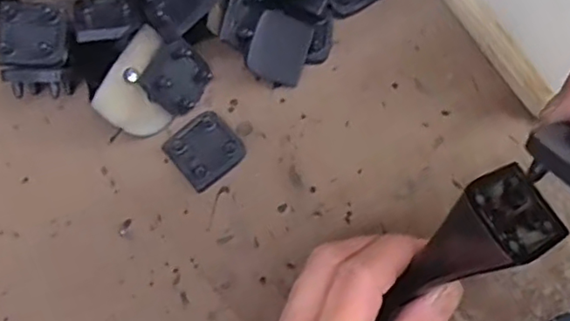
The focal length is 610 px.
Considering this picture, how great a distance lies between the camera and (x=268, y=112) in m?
0.32

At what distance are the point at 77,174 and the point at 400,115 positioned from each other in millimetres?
168

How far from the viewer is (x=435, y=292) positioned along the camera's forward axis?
0.24 m

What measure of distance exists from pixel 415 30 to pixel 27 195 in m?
0.22

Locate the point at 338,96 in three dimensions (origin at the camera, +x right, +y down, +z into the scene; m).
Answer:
(0.028, -0.034, 0.321)

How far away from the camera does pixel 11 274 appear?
296mm

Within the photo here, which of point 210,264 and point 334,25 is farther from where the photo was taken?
point 334,25

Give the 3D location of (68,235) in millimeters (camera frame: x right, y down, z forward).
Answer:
(-107, 37, 303)

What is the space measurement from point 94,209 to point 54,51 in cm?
8.0

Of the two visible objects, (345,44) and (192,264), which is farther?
(345,44)

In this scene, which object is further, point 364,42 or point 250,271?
point 364,42

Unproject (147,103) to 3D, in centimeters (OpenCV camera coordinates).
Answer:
(-6.8, -2.8, 30.2)

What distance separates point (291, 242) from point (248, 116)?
0.229ft

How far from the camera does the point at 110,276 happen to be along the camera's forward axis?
0.29m

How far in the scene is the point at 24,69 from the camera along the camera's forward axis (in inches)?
11.65

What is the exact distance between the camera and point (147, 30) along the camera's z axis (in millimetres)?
294

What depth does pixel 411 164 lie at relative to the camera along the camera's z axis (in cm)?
31.0

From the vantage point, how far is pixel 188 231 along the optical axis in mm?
301

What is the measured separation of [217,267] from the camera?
0.29m

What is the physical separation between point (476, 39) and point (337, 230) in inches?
5.07

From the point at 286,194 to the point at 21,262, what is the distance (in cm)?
13.4
